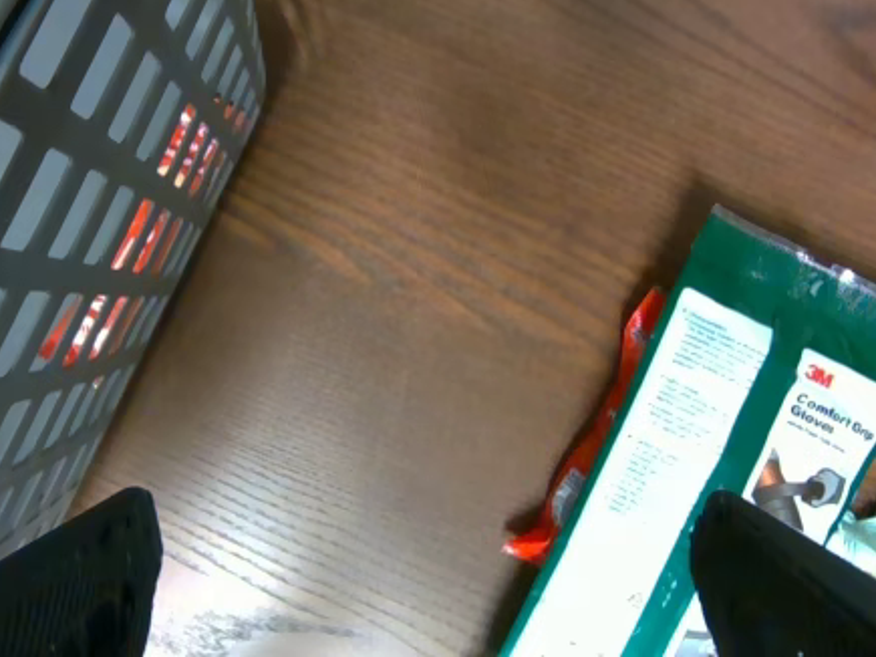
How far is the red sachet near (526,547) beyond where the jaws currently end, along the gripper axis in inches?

7.5 inches

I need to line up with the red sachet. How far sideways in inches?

2.3 inches to the right

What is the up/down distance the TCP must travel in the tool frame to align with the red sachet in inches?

8.2 inches down

